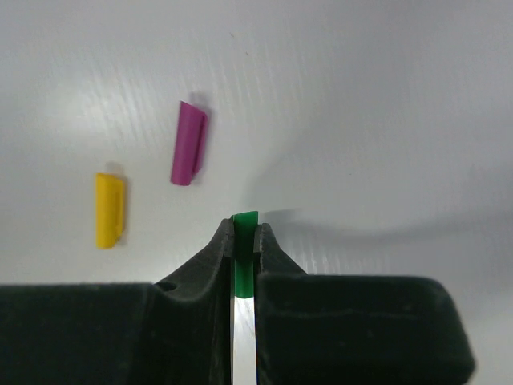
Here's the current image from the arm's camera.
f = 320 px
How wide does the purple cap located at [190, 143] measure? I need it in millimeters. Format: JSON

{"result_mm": 15}

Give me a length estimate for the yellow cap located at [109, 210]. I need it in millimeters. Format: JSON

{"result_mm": 42}

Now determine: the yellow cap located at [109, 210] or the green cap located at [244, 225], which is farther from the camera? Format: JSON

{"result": "yellow cap"}

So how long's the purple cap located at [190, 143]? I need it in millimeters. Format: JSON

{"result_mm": 41}

